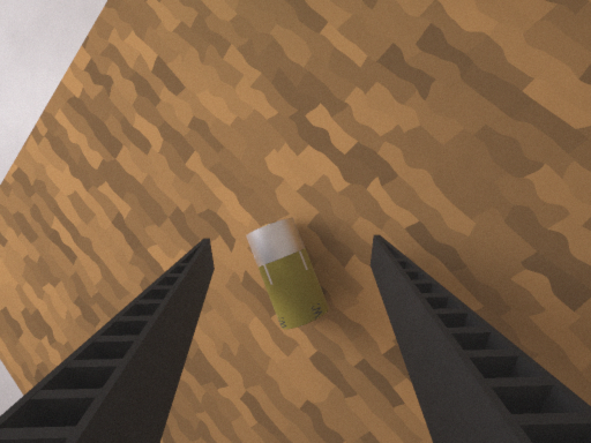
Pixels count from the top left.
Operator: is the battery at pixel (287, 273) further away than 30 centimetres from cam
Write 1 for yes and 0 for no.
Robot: 0
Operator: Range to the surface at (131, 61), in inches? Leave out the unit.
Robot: 7.6
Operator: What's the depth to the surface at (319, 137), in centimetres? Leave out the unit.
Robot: 16.0
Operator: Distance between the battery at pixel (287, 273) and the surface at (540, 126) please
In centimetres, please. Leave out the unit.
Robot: 12.8
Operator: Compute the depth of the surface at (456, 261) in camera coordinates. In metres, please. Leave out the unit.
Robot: 0.143
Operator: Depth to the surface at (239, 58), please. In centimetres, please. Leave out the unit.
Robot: 17.1
